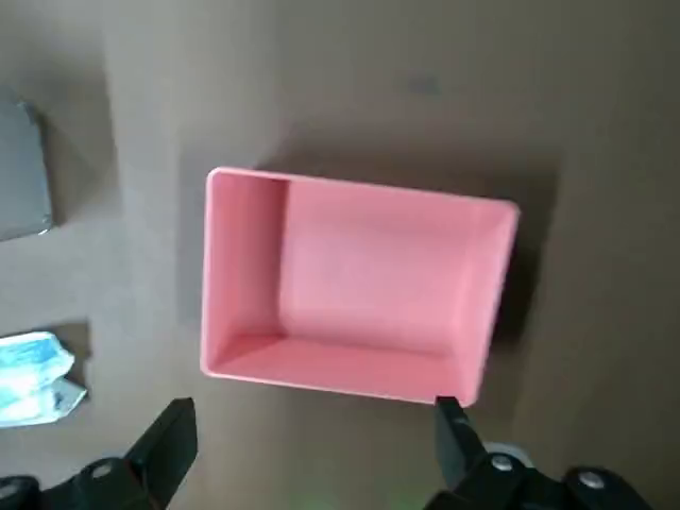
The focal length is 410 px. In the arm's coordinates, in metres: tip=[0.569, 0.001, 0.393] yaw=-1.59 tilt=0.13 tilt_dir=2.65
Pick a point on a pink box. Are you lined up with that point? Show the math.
Pink box: at (345, 287)
Spot straight below the gripper: (353, 230)
Error right in the picture ≈ -0.011 m
Error up in the picture ≈ -0.077 m
Picture right, in the arm's axes = (cos(yaw), sin(yaw)) = (cos(-1.59), sin(-1.59)) = (-0.019, -1.000)
Picture up, in the arm's axes = (-sin(yaw), cos(yaw)) = (1.000, -0.019)
Move = error right * picture right + error up * picture up = -0.011 * (-0.019, -1.000) + (-0.077) * (1.000, -0.019) = (-0.077, 0.012) m
New position = tip + move = (0.569, 0.001) + (-0.077, 0.012) = (0.492, 0.013) m
Length of the move = sqrt((-0.077)^2 + 0.012^2) = 0.078 m
Lined up (within 0.02 m)? 0.078 >= 0.02, so no
